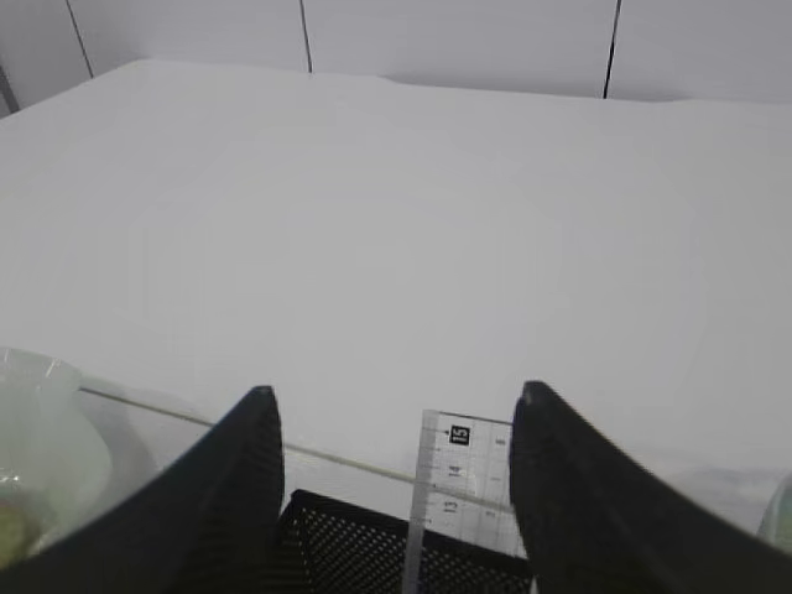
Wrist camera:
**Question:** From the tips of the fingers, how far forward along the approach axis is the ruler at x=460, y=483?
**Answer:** 2.2 cm

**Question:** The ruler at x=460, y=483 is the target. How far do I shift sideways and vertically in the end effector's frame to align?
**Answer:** 1.8 cm right, then 4.3 cm down

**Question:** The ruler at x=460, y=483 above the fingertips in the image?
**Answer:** no

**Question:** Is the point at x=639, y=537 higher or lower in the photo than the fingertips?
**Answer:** lower

